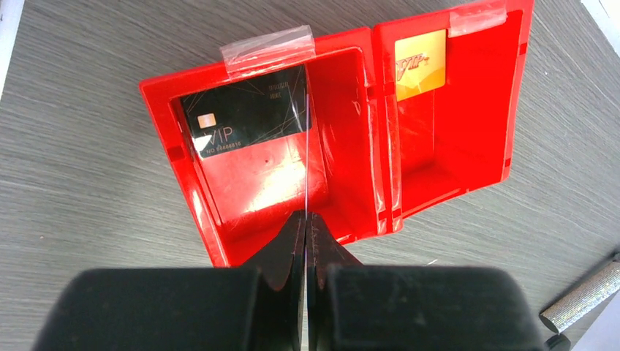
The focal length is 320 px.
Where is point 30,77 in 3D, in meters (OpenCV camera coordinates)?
(-0.163, -0.057, 0.182)

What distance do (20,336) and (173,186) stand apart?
0.540 ft

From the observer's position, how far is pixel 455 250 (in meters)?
0.42

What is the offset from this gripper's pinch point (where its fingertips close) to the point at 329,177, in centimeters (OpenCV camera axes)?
(2.0, -1.8, 13.2)

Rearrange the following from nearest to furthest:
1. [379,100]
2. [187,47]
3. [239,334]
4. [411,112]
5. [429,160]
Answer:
[239,334]
[379,100]
[187,47]
[411,112]
[429,160]

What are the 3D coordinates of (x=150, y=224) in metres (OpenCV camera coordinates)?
(-0.123, 0.037, 0.243)

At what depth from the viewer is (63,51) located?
18.3 cm

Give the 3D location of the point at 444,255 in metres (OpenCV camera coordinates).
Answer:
(0.175, 0.103, 0.410)

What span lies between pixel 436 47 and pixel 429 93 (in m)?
0.05

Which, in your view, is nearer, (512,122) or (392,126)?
(392,126)

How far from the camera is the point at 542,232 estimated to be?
1.599 feet

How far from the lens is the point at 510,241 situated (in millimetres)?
461

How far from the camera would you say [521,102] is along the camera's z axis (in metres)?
0.35

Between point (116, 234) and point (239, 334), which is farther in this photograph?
point (116, 234)

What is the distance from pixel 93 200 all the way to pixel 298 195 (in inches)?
6.13

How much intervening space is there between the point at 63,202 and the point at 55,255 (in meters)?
0.04

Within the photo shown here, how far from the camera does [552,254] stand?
53.1 centimetres

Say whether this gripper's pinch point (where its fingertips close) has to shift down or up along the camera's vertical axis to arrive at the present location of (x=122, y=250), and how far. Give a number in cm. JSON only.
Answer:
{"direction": "down", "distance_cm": 3.9}

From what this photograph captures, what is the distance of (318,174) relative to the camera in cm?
28.2

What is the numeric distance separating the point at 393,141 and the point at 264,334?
6.74 inches

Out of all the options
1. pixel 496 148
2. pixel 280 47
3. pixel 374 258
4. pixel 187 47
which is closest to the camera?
pixel 280 47

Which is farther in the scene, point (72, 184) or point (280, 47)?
point (72, 184)

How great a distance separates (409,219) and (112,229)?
0.29 meters

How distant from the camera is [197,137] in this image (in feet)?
0.72

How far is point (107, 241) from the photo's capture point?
0.24m

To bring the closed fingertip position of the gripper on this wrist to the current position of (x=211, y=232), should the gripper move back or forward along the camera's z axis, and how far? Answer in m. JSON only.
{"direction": "forward", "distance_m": 0.029}

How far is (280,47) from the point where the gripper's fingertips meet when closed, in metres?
0.08
